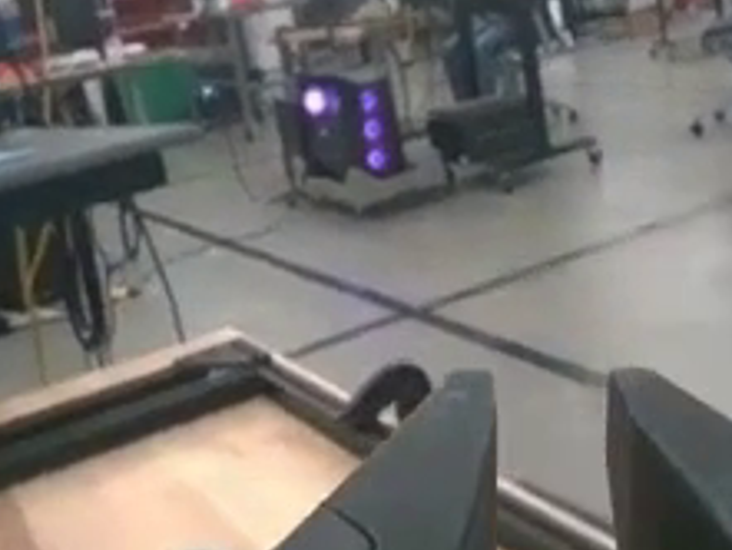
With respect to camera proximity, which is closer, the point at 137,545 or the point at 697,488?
the point at 697,488

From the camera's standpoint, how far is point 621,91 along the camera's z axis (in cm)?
628.9

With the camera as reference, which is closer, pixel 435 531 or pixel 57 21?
pixel 435 531

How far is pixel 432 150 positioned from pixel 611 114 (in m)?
1.347

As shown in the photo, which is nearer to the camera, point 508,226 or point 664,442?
point 664,442

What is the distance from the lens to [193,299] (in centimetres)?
427.2

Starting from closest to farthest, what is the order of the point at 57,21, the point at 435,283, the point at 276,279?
the point at 435,283
the point at 276,279
the point at 57,21

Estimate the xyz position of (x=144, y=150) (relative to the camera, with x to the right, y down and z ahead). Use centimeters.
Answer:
(-26.3, -15.0, 131.0)

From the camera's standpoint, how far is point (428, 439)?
0.090 meters

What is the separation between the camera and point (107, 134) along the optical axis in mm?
1377

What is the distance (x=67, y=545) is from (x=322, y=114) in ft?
15.763

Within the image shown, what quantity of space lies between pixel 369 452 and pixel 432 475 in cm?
61.6

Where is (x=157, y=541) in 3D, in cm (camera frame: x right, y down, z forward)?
(-11.9, 15.3, 63.9)

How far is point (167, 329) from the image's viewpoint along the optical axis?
394.0cm

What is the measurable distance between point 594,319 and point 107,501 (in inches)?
109.30

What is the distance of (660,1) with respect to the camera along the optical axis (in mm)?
6041

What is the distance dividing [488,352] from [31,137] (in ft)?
6.587

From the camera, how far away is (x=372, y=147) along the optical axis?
16.982ft

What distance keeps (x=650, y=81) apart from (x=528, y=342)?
3.434 m

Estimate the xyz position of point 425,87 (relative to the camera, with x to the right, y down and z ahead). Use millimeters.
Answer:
(312, -959, 5472)

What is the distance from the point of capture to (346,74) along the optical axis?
5214 millimetres

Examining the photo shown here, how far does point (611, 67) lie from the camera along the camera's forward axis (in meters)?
6.156

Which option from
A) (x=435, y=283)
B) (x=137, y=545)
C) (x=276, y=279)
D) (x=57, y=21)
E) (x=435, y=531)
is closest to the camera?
(x=435, y=531)
